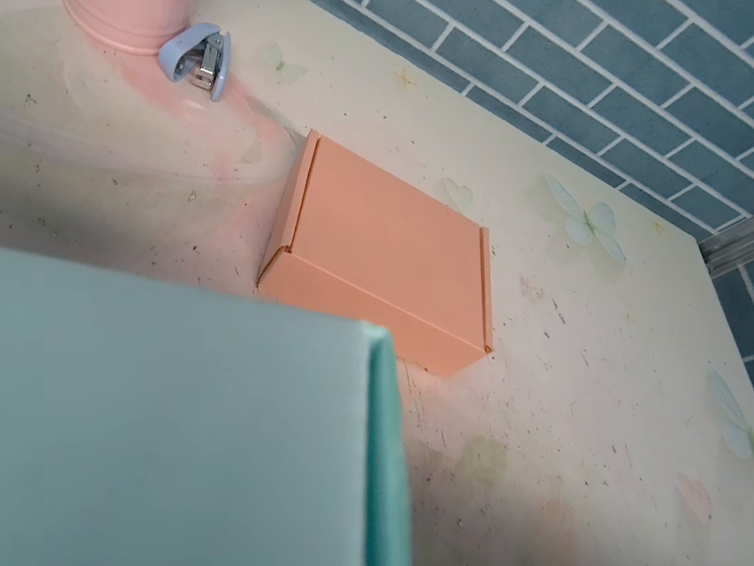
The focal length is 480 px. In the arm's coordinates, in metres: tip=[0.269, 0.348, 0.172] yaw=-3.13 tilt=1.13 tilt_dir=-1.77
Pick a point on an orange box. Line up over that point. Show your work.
Orange box: at (382, 254)
Where the gripper would land: (155, 555)
Offset right in the image ≈ 0.111 m
Offset up in the image ≈ 0.152 m
Image right, in the arm's axes = (cos(yaw), sin(yaw)) = (cos(-3.13), sin(-3.13)) = (-1.000, -0.012)
Image up, in the arm's axes = (-sin(yaw), cos(yaw)) = (0.012, -1.000)
Move = offset right × image right + offset up × image up = 0.111 × (-1.000, -0.012) + 0.152 × (0.012, -1.000) = (-0.109, -0.153) m
Target = tip + move = (0.269, 0.348) + (-0.109, -0.153) = (0.160, 0.195) m
Length of the move = √((-0.109)² + (-0.153)²) = 0.188 m
Already lined up (within 0.02 m)? 0.188 ≥ 0.02, so no
